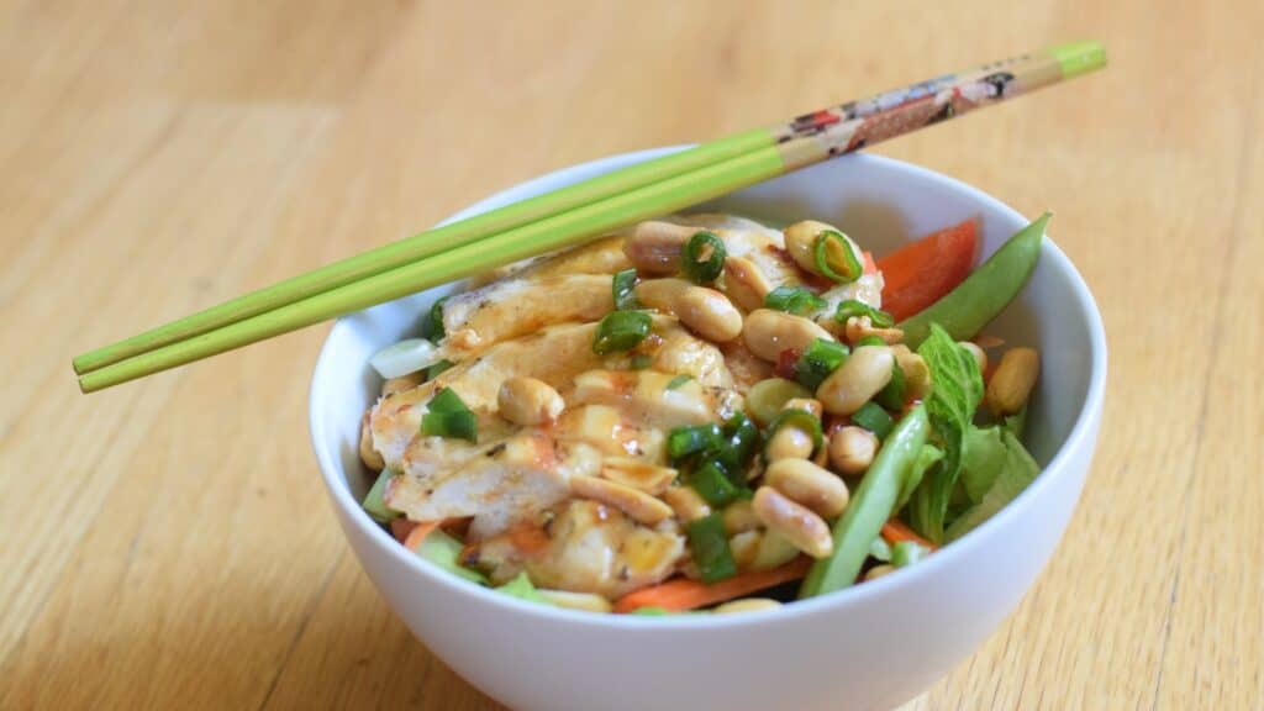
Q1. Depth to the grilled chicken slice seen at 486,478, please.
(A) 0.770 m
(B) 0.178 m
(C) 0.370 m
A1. C

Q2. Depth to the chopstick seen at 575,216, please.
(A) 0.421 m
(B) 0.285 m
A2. A

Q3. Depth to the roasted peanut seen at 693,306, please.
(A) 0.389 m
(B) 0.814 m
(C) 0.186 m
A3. A

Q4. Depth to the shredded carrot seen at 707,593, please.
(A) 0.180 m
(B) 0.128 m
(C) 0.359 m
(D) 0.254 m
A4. C

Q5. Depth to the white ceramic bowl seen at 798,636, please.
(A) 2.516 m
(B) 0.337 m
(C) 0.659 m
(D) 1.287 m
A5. B

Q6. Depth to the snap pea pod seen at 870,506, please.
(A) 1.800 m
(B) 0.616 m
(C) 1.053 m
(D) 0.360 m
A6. D

